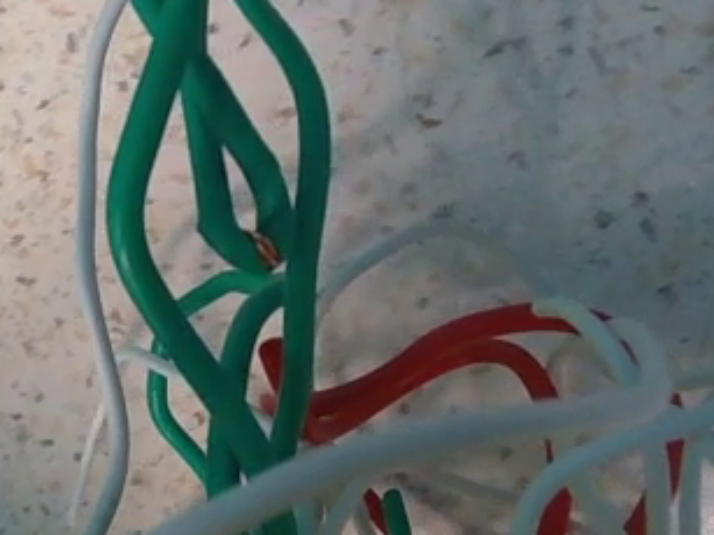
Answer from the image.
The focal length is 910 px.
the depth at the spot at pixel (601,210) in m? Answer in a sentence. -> In camera coordinates, the spot at pixel (601,210) has a depth of 0.116m.
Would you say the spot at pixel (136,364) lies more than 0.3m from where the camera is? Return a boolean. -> false
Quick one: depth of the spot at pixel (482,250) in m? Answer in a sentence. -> From the viewpoint of this photo, the spot at pixel (482,250) is 0.123m away.
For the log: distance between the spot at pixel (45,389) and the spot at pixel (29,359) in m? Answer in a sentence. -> The actual distance between the spot at pixel (45,389) and the spot at pixel (29,359) is close to 0.006m.
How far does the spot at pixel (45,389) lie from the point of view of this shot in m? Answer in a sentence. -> The photo places the spot at pixel (45,389) at a depth of 0.162m.
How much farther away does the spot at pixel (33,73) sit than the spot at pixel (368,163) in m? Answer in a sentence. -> The distance from the camera to the spot at pixel (33,73) exceeds that to the spot at pixel (368,163) by 0.021m.
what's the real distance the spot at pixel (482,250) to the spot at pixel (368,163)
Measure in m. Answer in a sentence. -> Going straight from the spot at pixel (482,250) to the spot at pixel (368,163) covers 0.020m.
